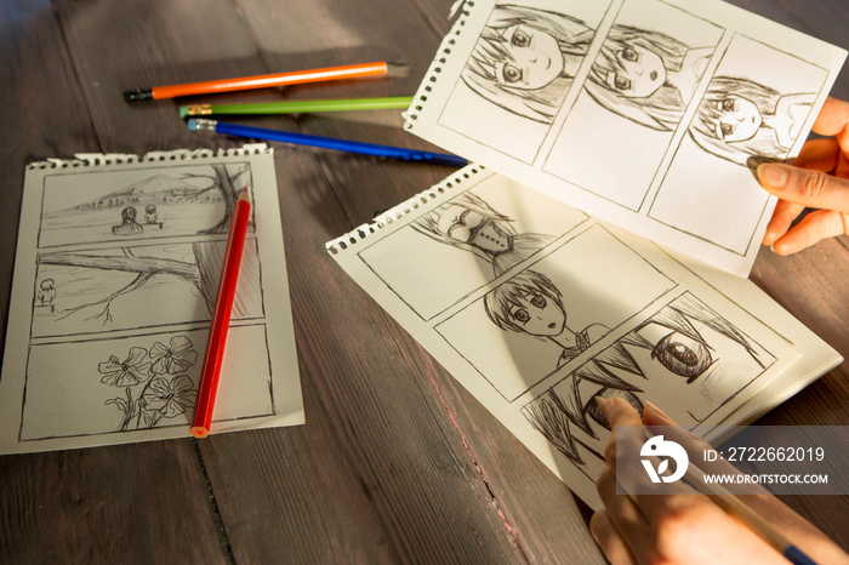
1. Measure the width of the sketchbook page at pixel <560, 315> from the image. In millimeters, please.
About 118 mm, judging by the image.
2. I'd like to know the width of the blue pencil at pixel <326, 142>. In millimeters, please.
The blue pencil at pixel <326, 142>: about 6 mm.
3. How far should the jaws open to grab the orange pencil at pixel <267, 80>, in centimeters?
Just about 0.8 cm.
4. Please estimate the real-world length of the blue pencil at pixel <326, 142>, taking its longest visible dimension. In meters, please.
Probably 0.168 m.
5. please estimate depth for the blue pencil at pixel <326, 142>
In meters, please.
It's roughly 0.532 m from the lens.
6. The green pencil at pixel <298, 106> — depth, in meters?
The camera is 0.550 m from the green pencil at pixel <298, 106>.
